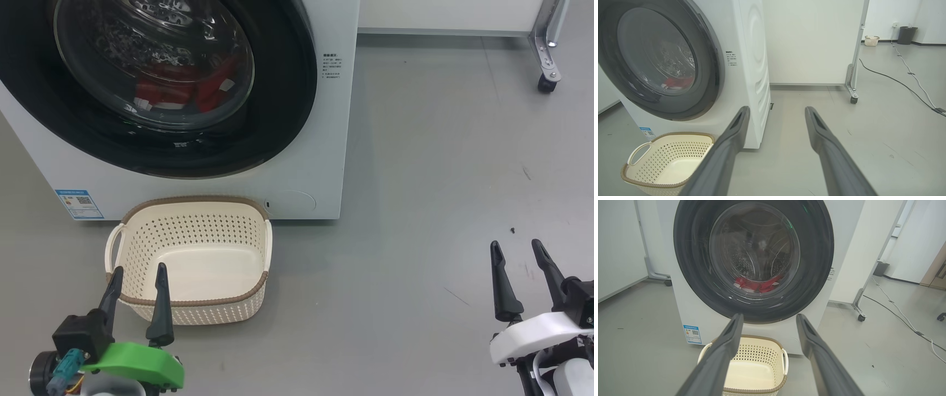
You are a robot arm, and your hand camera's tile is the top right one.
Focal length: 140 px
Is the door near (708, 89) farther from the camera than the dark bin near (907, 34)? nope
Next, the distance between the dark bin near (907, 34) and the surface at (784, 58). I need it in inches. 85.9 in
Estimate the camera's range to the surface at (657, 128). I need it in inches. 23.6 in
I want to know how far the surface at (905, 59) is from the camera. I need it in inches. 58.9 in
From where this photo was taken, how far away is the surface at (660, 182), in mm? 497 mm
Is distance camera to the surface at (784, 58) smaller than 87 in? yep
